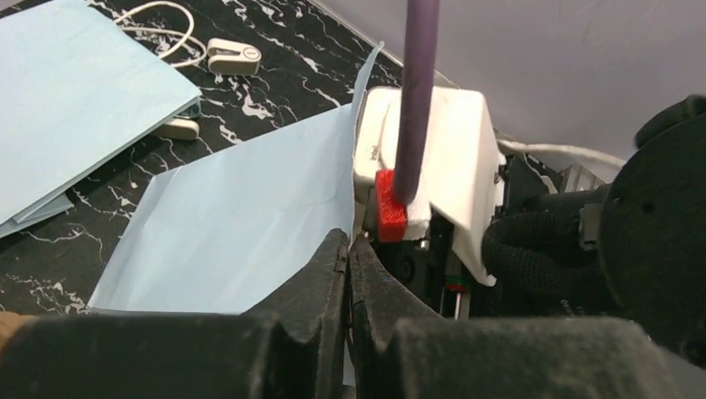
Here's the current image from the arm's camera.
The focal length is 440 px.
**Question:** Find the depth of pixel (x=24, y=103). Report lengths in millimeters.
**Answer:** 418 millimeters.

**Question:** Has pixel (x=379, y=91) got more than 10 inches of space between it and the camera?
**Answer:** No.

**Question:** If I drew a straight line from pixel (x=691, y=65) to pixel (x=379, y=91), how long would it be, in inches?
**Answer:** 22.6 inches.

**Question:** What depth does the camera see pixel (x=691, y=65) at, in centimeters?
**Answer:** 53.7 centimeters.

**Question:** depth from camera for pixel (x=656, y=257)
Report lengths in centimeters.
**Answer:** 9.6 centimeters.

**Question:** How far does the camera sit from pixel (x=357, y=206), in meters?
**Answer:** 0.152 meters.

